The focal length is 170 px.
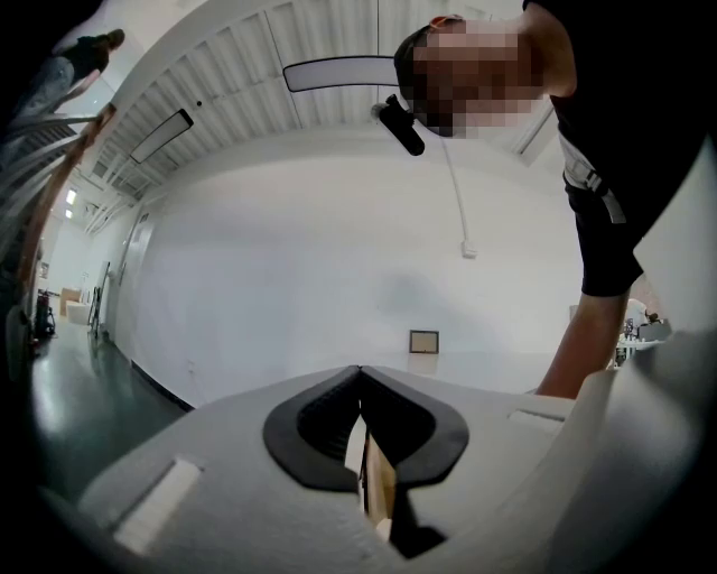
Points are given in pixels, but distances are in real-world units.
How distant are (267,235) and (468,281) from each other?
1.314 metres

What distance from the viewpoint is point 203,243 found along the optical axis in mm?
1077

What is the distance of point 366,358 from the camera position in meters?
0.831

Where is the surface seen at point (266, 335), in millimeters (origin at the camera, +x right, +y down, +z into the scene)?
(-535, 299, 888)

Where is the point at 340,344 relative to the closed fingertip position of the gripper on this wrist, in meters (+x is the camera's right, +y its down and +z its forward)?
(-0.104, 0.265, 0.747)

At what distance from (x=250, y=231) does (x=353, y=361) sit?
1099 mm

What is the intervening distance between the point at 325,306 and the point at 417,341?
1.725 ft

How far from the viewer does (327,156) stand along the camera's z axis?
117.8 centimetres

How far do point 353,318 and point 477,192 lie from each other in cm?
129.9

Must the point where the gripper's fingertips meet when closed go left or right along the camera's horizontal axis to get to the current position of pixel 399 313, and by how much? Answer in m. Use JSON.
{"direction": "right", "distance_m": 0.212}

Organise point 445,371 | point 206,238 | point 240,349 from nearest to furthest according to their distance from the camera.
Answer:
point 445,371, point 240,349, point 206,238

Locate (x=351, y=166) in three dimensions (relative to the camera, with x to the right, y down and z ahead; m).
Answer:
(-0.053, -0.899, 1.134)

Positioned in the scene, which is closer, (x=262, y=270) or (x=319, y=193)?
(x=262, y=270)

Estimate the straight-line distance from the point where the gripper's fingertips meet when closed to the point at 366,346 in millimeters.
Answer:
788

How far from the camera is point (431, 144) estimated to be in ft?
3.827

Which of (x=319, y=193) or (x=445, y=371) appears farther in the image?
(x=319, y=193)

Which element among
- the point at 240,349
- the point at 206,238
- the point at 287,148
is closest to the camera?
the point at 240,349

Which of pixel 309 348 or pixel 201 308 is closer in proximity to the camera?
pixel 309 348

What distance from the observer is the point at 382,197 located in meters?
1.050

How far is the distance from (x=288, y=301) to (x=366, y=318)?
45.7 centimetres

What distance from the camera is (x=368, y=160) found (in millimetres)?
1139

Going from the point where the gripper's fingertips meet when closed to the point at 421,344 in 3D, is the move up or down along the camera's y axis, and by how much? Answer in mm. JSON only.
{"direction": "down", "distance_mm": 265}

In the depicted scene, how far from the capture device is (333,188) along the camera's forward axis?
3.577ft

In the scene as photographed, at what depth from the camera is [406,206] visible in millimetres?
1026

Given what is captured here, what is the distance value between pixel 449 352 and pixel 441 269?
18.49 inches

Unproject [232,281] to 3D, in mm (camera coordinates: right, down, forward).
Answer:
(-841, -16, 979)

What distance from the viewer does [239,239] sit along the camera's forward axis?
1050 millimetres
